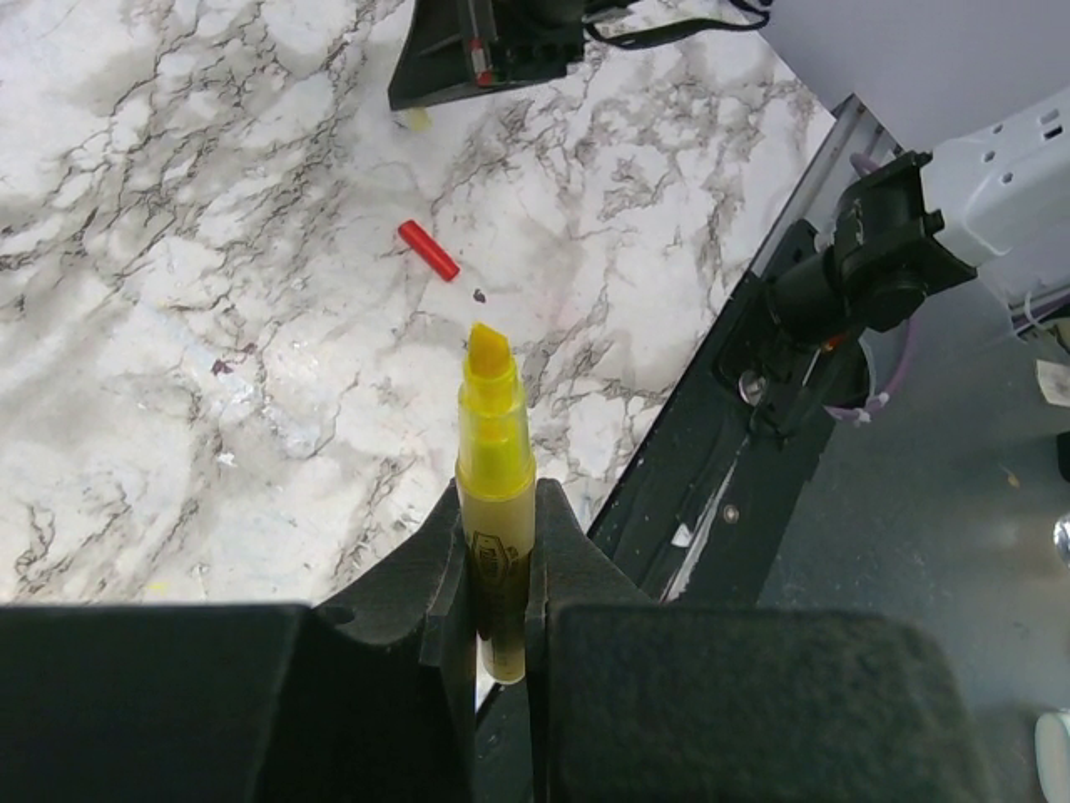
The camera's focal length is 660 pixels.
From where the camera sits, is the yellow pen at column 495, row 464 farther or closer than the red pen at column 413, row 235?
Closer
Should the yellow pen at column 495, row 464 go down or up in the frame in order to reach the red pen at column 413, row 235?
Up
